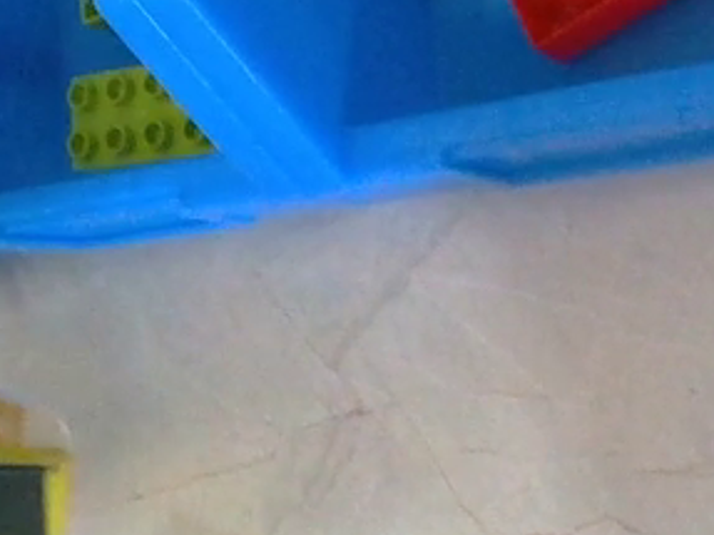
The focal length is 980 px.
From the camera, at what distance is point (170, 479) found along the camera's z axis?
13.50 inches

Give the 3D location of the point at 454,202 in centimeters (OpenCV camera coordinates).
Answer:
(2.9, -1.9, 28.8)

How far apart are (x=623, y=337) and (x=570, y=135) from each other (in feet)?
0.233

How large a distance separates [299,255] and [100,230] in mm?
61

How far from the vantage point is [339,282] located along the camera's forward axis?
308mm

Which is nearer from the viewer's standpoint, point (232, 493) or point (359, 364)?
point (359, 364)

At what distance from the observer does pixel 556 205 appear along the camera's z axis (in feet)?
0.888

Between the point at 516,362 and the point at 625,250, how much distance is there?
0.148ft

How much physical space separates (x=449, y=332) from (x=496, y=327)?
15 millimetres

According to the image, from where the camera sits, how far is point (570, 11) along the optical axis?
0.250m

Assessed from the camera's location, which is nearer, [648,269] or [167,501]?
[648,269]

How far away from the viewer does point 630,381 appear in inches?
10.15

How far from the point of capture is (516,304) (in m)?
0.277

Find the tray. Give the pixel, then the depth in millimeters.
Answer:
[513, 130], 218 millimeters

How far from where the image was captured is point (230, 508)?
0.329 meters

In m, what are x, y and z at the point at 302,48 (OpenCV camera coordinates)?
(-0.012, -0.051, 0.231)

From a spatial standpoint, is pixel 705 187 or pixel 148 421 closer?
pixel 705 187

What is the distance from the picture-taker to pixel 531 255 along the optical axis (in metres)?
0.275
